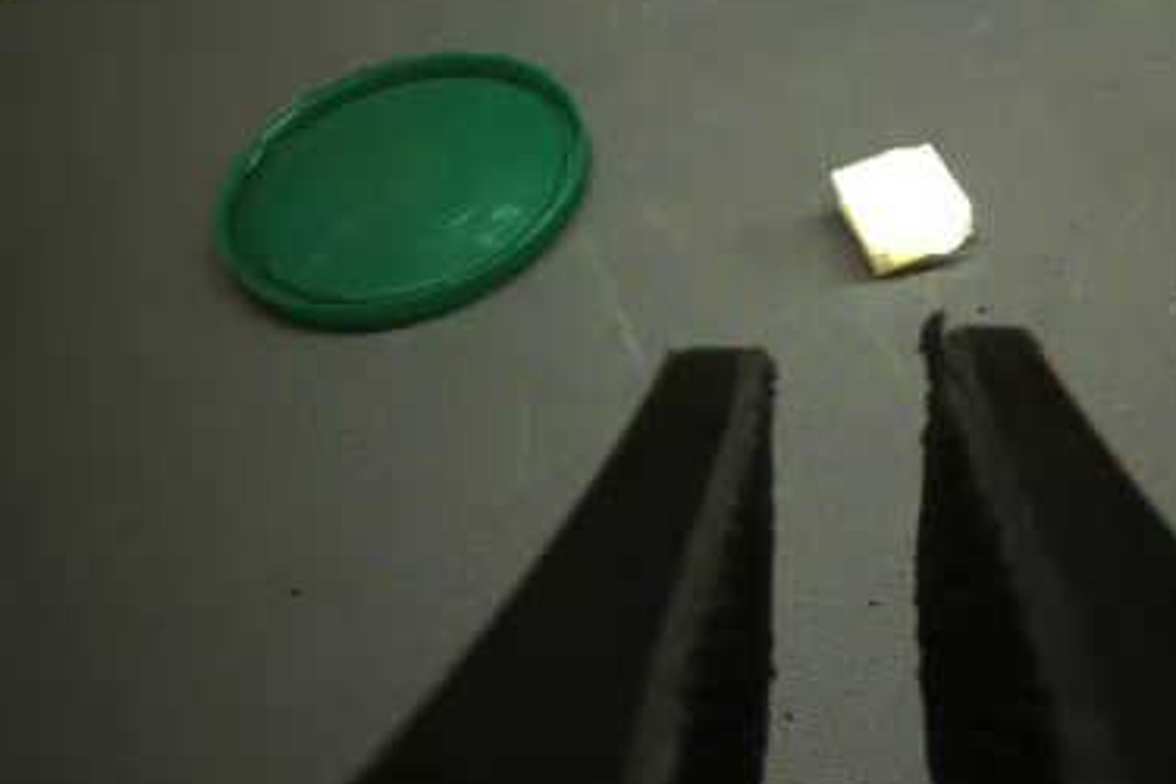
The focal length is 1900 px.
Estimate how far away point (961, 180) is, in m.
0.37
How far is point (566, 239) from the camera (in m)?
0.37
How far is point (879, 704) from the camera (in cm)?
28.8
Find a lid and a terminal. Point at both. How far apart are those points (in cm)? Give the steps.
Lid: pixel (409, 189), depth ~ 38.4 cm
Terminal: pixel (898, 208), depth ~ 35.4 cm
Gap in the image plane ~ 9.8 cm
Depth gap = 38.4 - 35.4 = 3.0 cm
Distance = sqrt(gap in the image plane**2 + depth gap**2) = sqrt(9.8**2 + 3.0**2) = 10.2 cm
